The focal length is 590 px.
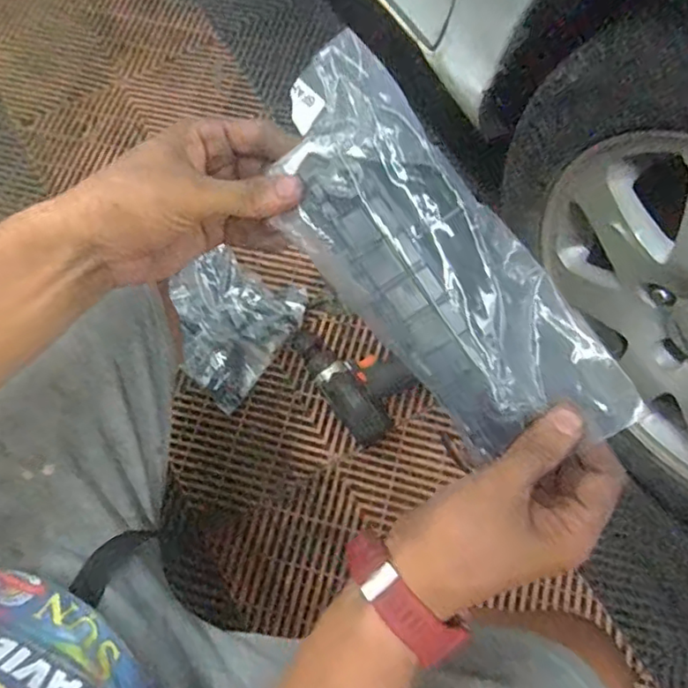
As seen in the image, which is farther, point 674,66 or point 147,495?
point 147,495

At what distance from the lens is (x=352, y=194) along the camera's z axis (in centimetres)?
32.0

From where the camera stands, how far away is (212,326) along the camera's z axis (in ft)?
2.842

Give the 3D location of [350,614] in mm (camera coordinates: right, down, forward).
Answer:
(4, 148, 324)

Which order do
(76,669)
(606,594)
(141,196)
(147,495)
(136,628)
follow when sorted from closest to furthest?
1. (141,196)
2. (76,669)
3. (136,628)
4. (147,495)
5. (606,594)

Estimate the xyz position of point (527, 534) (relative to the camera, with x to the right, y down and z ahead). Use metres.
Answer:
(0.094, 0.097, 0.303)

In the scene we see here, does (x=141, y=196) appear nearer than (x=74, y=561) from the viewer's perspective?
Yes

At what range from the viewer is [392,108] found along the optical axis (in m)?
0.314

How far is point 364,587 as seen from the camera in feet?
1.038

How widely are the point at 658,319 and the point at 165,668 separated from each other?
55.7cm

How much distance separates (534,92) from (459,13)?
12.4 centimetres

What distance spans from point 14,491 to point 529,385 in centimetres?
39.1

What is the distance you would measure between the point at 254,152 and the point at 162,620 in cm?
35.7

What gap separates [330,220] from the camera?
1.106 ft

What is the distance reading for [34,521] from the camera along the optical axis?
456 mm

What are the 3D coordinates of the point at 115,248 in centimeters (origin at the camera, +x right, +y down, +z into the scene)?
(-12.6, -5.3, 32.7)

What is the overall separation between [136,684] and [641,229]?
553 mm

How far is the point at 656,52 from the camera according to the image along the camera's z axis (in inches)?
17.70

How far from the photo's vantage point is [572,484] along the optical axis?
33.3cm

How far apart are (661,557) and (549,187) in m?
0.465

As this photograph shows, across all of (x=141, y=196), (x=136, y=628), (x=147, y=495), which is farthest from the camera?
(x=147, y=495)

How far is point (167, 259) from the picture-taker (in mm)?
346

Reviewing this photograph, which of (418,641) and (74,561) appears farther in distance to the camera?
(74,561)
